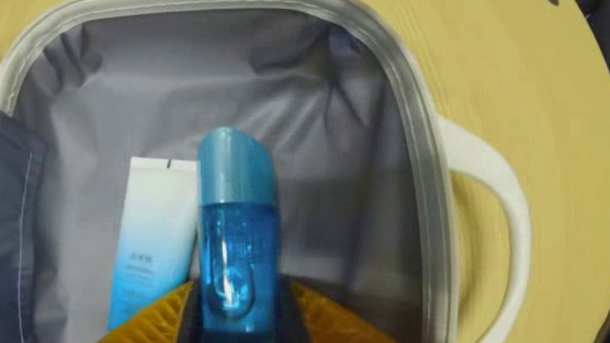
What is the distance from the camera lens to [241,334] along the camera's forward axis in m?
0.13

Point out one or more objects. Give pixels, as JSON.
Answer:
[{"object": "blue bottle", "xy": [237, 258]}, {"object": "white-and-blue tube", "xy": [149, 240]}]

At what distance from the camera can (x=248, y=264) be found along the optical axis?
0.14 meters

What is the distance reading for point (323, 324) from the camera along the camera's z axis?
11.0 cm

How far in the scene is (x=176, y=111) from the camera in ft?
0.68

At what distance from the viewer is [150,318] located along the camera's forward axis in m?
0.11

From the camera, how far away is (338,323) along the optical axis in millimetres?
110
